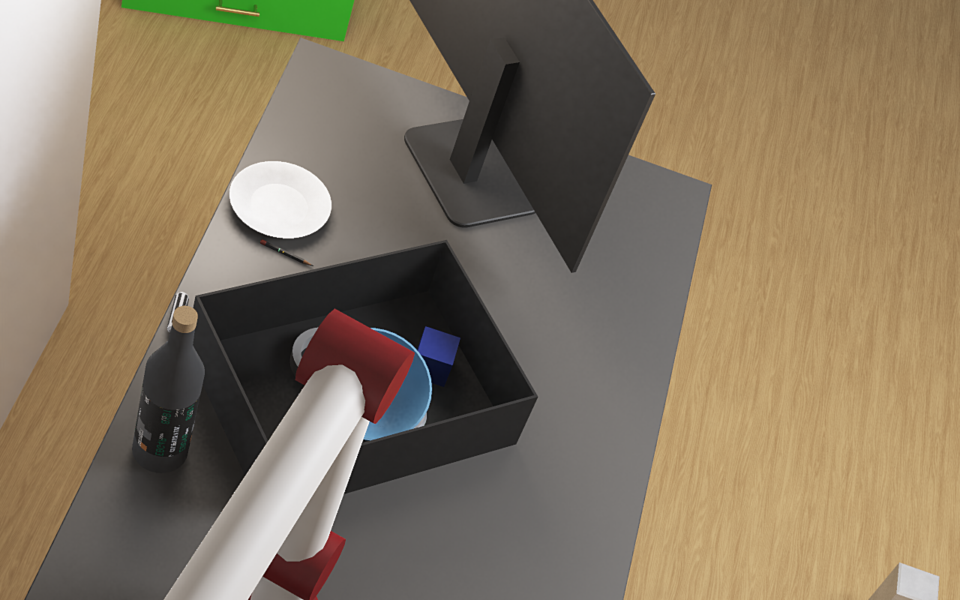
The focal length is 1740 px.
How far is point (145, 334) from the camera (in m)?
3.68
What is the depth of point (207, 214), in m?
3.93
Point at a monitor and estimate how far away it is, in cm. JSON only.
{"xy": [533, 113], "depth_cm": 264.8}
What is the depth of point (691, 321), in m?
4.09
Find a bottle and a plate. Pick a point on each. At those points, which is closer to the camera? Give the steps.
Bottle: pixel (169, 398), depth ≈ 223.7 cm
Plate: pixel (280, 199), depth ≈ 272.9 cm
Comparison: 223.7 < 272.9
Closer to the camera: bottle
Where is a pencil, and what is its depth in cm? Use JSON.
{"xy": [284, 252], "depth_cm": 266.1}
